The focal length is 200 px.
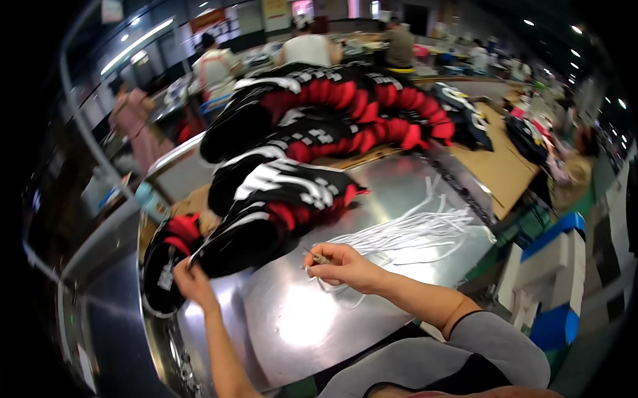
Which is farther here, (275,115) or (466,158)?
(466,158)

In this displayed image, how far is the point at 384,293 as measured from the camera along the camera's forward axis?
293 millimetres

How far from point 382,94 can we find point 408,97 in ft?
0.368

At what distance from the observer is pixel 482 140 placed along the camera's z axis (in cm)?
68.8

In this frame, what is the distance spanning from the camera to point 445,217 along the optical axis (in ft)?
1.840

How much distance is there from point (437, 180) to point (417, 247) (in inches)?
11.04

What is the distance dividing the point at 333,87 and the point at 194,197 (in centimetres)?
62.9

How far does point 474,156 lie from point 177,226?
3.665ft

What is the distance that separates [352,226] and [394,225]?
0.478ft

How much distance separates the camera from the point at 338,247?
301 mm

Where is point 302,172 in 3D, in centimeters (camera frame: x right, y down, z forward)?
(-7.6, -8.5, 49.3)

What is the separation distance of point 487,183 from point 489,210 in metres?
0.184

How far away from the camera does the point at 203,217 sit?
0.567 m

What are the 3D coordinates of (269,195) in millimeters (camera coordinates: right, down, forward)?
(-145, -27, 451)

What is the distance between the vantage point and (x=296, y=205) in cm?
48.5

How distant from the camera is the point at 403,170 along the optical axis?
78.1 centimetres

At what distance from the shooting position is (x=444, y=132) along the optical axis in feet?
2.144

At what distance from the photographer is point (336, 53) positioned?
151.7 centimetres

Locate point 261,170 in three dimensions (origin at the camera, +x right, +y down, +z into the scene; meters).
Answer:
(-0.176, -0.089, 0.475)
